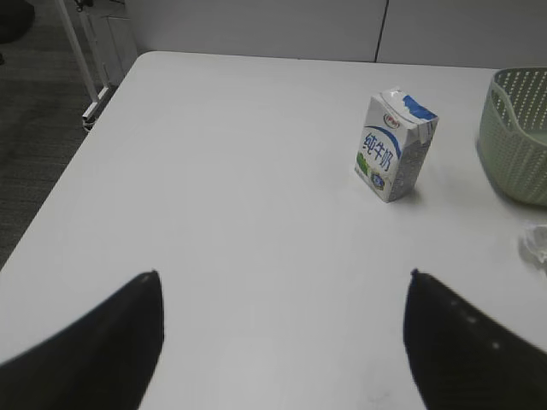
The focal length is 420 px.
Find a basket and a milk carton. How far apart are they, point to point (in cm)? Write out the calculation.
Basket: pixel (514, 123), depth ≈ 43.5 cm
Milk carton: pixel (399, 127), depth ≈ 42.1 cm
Difference in the image plane ≈ 12.1 cm
Depth difference = 43.5 - 42.1 = 1.4 cm
Distance = √(difference in the image plane² + depth difference²) = √(12.1² + 1.4²) = 12.2 cm
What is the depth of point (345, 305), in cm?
38.5
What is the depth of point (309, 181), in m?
0.505
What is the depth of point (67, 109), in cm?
186.8
